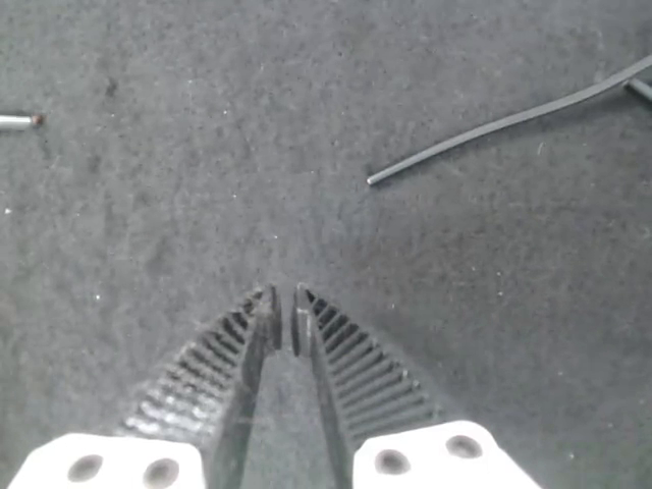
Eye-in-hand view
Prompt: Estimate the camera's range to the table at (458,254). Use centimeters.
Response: roughly 13.8cm

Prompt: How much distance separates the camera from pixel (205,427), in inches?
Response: roughly 3.2in

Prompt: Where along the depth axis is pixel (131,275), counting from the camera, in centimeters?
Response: roughly 15.7cm

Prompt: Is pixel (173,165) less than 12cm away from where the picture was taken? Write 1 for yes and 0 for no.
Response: 0

